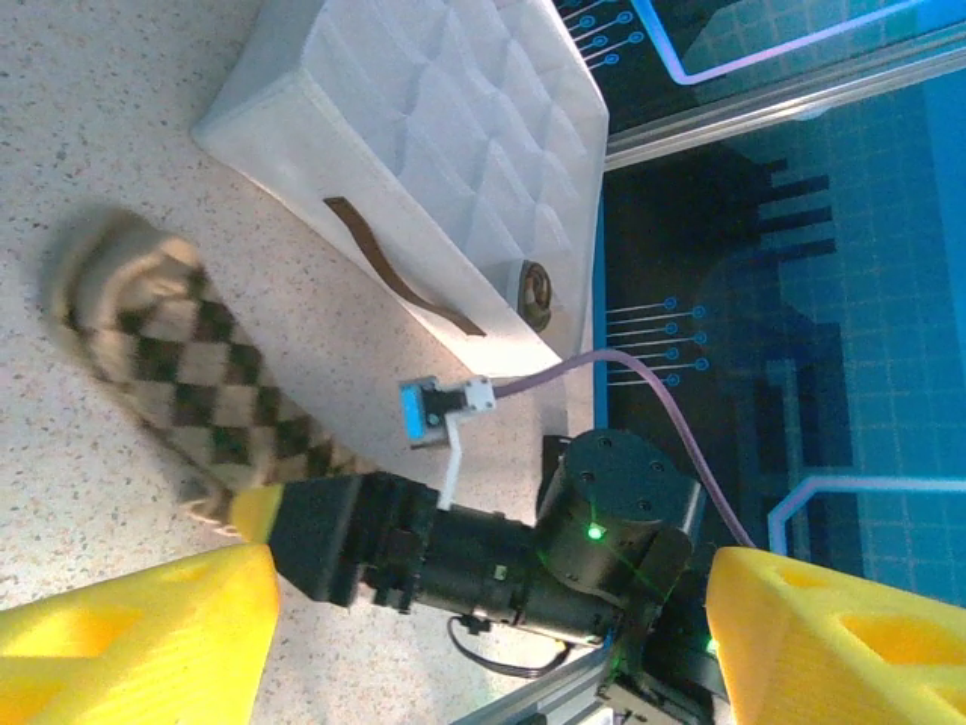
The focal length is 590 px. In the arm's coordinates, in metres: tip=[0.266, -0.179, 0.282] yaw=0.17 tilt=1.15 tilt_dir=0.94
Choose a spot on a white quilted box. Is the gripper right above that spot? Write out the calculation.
White quilted box: at (455, 117)
Where the gripper would land: left of the image
Gap right in the image ≈ 0.226 m
Gap up in the image ≈ 0.281 m
Image right, in the arm's axes = (cos(yaw), sin(yaw)) = (cos(0.17), sin(0.17)) = (0.986, 0.169)
Image up, in the arm's axes = (-sin(yaw), cos(yaw)) = (-0.169, 0.986)
Move = gap right × image right + gap up × image up = 0.226 × (0.986, 0.169) + 0.281 × (-0.169, 0.986) = (0.175, 0.315) m
New position = tip + move = (0.266, -0.179) + (0.175, 0.315) = (0.441, 0.136) m
Distance to move = √(0.175² + 0.315²) = 0.360 m
Lined up (within 0.02 m)? 0.360 ≥ 0.02, so no
